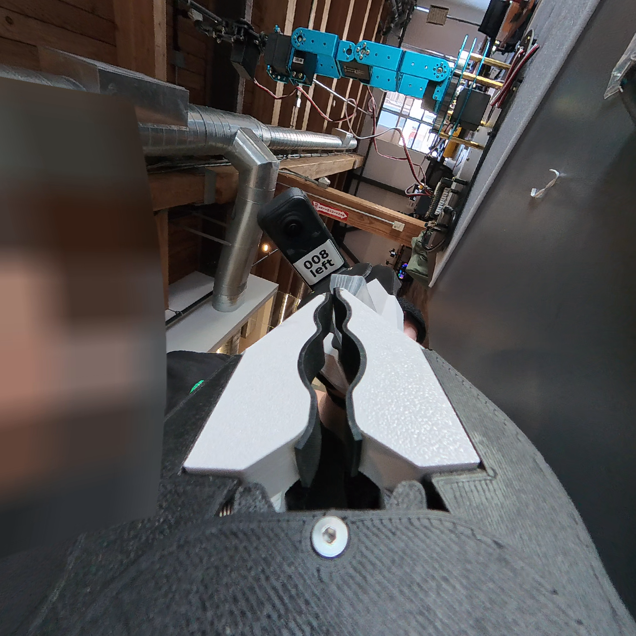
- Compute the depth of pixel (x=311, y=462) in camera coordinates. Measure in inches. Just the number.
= 3.0
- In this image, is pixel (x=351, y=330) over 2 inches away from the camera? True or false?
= true
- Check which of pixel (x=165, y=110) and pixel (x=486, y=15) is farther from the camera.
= pixel (x=486, y=15)
